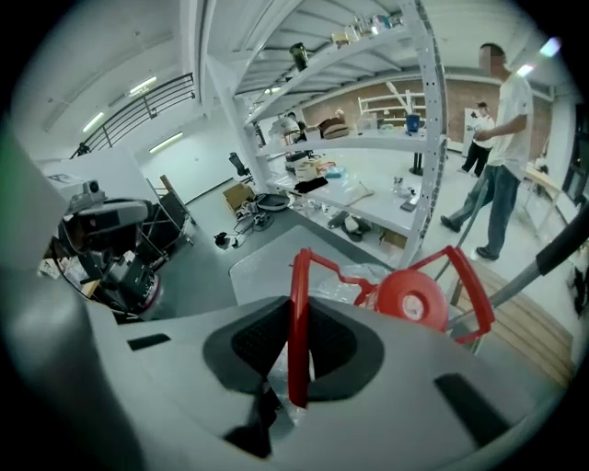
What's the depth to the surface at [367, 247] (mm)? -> 1077
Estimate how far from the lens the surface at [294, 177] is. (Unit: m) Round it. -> 1.69
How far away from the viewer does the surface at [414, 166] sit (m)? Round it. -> 2.02
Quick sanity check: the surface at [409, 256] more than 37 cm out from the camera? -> Yes
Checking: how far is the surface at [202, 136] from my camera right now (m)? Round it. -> 3.87
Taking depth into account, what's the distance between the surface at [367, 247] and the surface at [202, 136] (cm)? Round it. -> 603
